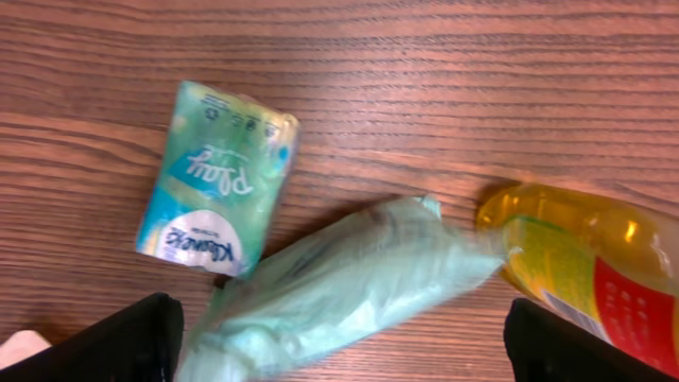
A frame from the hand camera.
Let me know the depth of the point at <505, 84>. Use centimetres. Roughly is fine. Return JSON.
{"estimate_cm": 18}
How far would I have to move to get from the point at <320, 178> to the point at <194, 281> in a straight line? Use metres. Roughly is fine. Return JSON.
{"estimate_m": 0.08}
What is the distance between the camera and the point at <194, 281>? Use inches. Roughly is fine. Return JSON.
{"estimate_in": 7}
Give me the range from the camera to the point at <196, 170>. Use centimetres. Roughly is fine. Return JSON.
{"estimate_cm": 14}
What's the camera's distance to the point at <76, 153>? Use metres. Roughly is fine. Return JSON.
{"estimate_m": 0.16}
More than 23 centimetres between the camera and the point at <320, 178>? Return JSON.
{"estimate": false}
